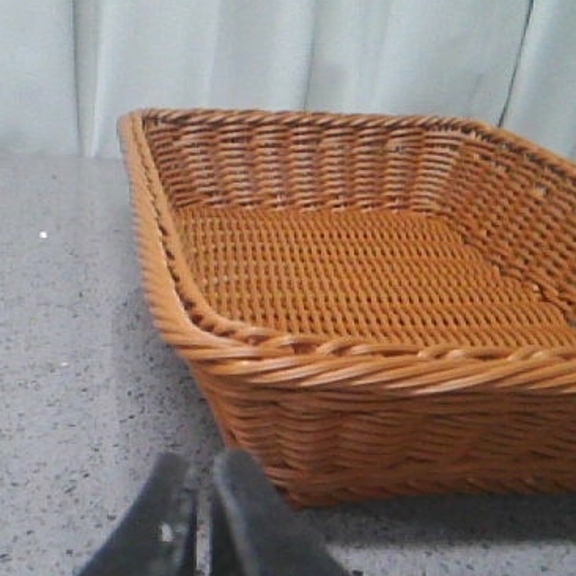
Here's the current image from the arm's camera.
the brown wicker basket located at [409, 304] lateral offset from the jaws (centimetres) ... 10.3 to the right
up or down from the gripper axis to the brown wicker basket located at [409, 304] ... down
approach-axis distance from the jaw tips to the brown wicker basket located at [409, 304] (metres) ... 0.252
